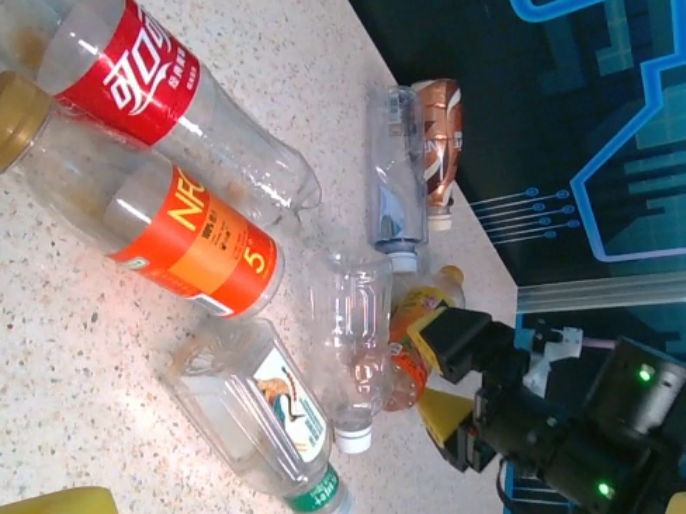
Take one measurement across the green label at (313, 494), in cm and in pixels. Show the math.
True span ≈ 3.5 cm
Edge pixels: (294, 510), (337, 476)
Apparent span = √((337 − 294)² + (510 − 476)²) = 55 px
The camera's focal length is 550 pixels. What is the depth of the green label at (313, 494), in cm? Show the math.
Depth = focal length × true span / apparent span = 550 × 3.5 / 55 = 35.0 cm
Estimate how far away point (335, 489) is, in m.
0.37
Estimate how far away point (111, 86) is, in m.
0.24
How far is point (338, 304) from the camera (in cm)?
39.1
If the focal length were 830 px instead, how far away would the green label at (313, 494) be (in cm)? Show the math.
Depth = focal length × true span / apparent span = 830 × 3.5 / 55 = 52.8 cm
